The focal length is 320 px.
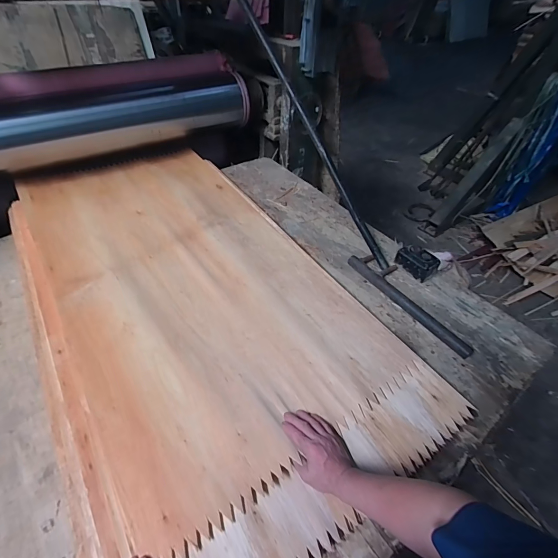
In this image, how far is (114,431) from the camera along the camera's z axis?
59.5cm

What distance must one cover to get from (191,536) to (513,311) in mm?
2116

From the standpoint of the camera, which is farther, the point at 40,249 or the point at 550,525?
the point at 550,525

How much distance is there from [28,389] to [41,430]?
0.107 m

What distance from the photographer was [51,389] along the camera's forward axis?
2.161 feet

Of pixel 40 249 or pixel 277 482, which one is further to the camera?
pixel 40 249

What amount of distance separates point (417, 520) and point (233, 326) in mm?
520

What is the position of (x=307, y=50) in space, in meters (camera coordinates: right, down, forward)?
(0.098, -0.792, 1.123)

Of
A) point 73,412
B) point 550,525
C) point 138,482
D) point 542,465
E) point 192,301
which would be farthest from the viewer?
point 542,465

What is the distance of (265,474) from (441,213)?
95.39 inches

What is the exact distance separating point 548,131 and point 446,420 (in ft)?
8.125

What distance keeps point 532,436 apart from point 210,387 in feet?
4.793

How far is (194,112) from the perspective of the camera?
47.79 inches

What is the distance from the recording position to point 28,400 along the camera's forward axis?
0.675 metres

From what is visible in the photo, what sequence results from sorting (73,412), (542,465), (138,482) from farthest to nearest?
1. (542,465)
2. (73,412)
3. (138,482)

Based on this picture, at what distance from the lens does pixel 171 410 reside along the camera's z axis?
62.5 cm

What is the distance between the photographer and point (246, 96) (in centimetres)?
131.3

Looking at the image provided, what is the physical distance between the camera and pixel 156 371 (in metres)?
0.681

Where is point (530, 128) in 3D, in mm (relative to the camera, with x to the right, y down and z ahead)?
(1703, -1021, 2198)

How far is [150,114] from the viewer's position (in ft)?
3.768

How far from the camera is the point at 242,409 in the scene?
640mm

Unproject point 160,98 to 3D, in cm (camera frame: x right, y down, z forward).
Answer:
(-42.2, -64.2, 115.3)

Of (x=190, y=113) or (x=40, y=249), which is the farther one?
(x=190, y=113)
